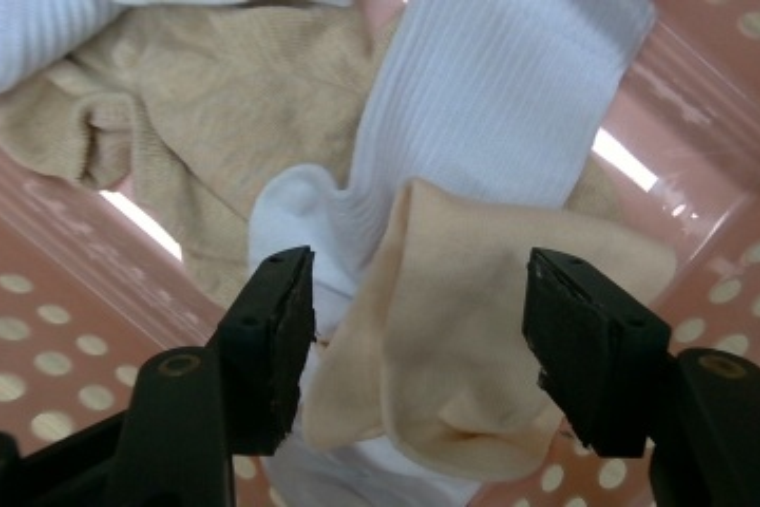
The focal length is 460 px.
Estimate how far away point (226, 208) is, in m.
0.14
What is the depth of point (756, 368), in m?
0.06
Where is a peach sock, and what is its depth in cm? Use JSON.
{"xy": [440, 326], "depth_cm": 11.7}
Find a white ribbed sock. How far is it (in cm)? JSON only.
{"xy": [503, 100], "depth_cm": 13.7}
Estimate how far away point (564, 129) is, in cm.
13.9
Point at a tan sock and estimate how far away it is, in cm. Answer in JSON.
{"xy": [153, 117], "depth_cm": 13.3}
